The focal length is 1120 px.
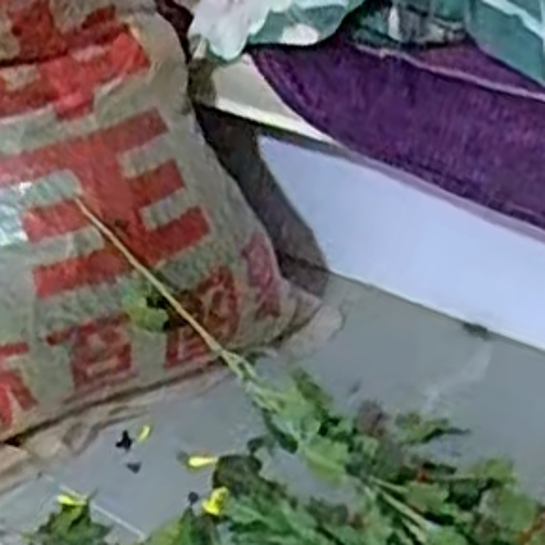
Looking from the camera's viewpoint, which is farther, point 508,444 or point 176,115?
point 508,444

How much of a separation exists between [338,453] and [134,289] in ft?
0.76

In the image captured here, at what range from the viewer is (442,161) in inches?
40.42

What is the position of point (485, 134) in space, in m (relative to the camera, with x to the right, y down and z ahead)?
(0.186, -0.121, 0.990)

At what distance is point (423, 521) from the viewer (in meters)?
0.94

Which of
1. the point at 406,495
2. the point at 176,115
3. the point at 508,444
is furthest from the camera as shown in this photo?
the point at 508,444

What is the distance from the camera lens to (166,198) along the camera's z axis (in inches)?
41.10

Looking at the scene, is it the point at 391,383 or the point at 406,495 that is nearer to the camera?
the point at 406,495

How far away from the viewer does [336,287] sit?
127.8cm

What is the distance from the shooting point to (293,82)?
108.2cm

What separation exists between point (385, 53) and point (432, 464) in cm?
38.7

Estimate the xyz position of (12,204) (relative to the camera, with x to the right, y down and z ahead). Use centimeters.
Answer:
(-23.3, -6.1, 98.4)

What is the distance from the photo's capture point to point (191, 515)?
39.73 inches

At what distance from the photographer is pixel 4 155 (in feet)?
3.24

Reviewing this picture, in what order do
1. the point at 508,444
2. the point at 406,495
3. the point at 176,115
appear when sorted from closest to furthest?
the point at 406,495 < the point at 176,115 < the point at 508,444

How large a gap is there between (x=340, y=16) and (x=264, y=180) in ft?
1.00

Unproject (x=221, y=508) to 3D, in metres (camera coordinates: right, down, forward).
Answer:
(-0.046, 0.210, 1.007)

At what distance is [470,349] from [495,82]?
1.177 feet

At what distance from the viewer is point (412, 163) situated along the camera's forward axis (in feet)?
3.45

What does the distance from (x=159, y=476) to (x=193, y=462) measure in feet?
0.12

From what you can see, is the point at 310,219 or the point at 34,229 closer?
the point at 34,229

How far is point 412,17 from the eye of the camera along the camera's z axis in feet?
3.37

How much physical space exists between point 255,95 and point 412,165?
0.597 ft
